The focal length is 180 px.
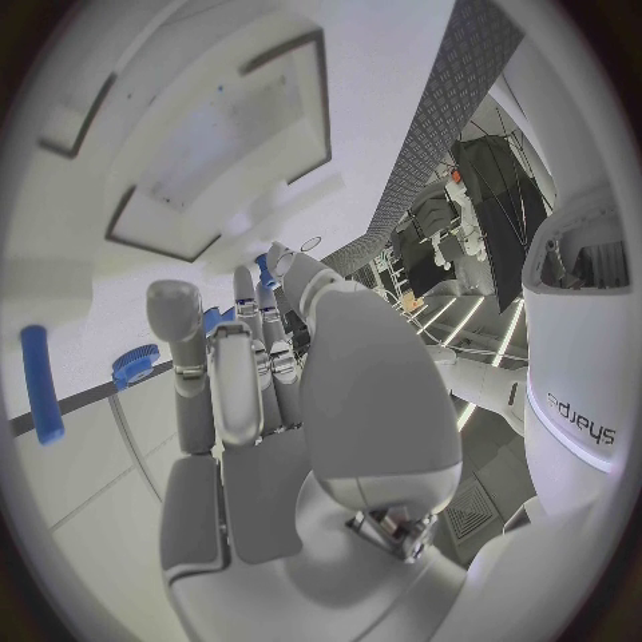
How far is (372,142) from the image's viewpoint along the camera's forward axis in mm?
85

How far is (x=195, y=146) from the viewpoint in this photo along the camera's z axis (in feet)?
0.113

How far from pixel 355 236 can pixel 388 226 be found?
4.38 inches

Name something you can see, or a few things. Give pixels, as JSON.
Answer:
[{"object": "blue peg", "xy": [42, 383]}, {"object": "gear", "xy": [134, 364]}]

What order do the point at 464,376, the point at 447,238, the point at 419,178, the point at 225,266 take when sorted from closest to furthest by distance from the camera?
1. the point at 225,266
2. the point at 419,178
3. the point at 464,376
4. the point at 447,238

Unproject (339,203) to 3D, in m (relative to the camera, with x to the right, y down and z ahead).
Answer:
(0.020, -0.078, 0.138)

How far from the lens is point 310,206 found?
0.117 m

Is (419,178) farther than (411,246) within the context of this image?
No

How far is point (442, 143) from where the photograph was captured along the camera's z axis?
0.110m

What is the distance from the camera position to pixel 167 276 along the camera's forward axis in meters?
0.080

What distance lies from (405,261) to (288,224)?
2736 mm

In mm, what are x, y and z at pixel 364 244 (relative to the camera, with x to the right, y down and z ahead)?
(98, -122, 340)

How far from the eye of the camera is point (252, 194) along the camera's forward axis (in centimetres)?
6.7

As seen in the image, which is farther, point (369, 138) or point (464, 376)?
point (464, 376)

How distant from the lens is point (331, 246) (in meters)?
0.234

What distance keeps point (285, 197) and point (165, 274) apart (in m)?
0.075

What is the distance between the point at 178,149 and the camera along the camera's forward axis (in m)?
0.032

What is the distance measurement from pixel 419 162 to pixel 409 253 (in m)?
2.666
